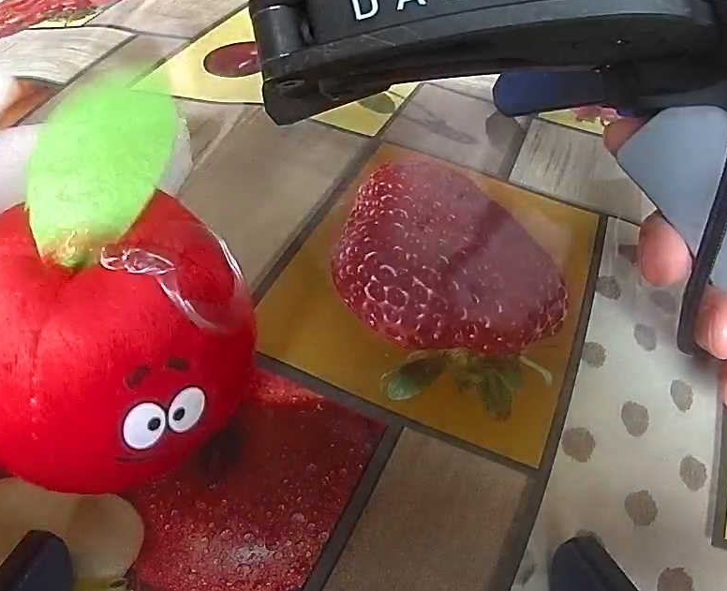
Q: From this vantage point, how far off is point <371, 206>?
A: That's 180 mm.
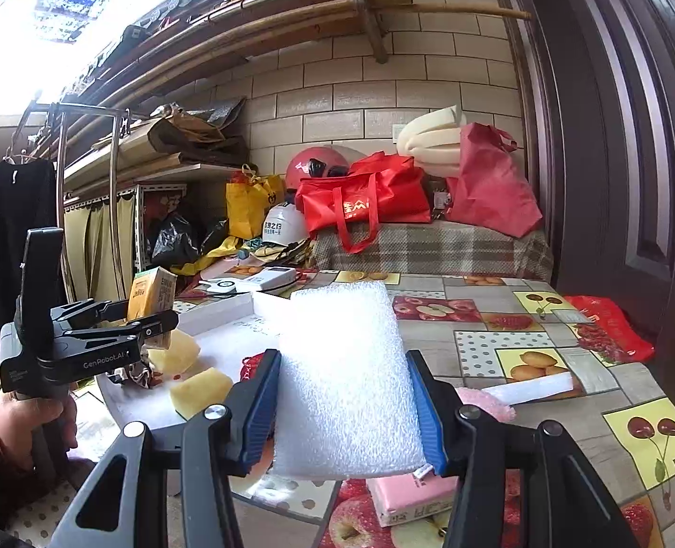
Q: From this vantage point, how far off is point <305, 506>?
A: That's 154 mm.
